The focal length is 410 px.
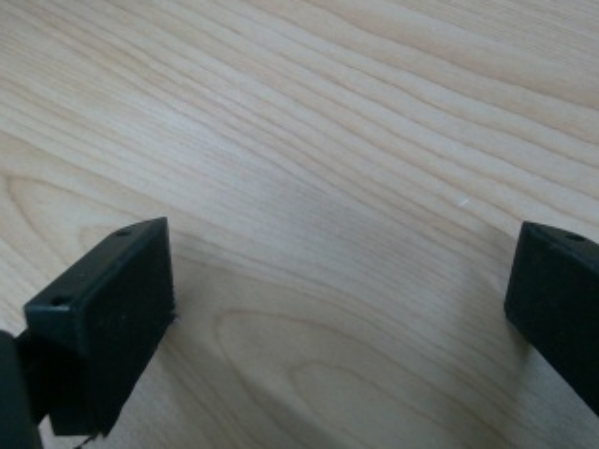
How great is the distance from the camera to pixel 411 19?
0.150m

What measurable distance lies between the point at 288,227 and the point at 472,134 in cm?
6.5

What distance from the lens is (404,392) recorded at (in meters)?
0.095

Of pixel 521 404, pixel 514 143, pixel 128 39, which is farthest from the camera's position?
pixel 128 39

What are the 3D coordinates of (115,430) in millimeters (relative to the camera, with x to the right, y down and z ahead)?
(-41, 46, 92)

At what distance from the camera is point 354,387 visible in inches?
3.75

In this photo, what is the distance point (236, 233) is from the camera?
0.113 m

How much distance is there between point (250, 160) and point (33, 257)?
65 millimetres

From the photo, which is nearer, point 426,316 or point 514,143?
point 426,316

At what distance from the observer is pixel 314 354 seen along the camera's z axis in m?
0.098

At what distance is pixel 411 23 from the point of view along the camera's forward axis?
149 millimetres

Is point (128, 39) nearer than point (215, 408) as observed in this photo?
No

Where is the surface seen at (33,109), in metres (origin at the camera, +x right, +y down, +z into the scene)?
(-0.086, -0.037, 0.132)

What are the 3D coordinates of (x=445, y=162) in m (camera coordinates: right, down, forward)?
(0.043, -0.018, 0.122)

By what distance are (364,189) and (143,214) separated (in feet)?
0.206

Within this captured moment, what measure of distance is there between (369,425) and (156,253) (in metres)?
0.060

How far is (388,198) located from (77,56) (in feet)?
0.386

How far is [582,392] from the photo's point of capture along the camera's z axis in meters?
0.072

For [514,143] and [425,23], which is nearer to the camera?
[514,143]

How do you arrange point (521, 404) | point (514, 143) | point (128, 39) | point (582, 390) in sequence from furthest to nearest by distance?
point (128, 39) → point (514, 143) → point (521, 404) → point (582, 390)

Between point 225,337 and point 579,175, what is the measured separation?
0.110m

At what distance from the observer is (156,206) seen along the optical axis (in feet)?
0.382

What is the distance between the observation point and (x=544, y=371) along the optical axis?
97 mm
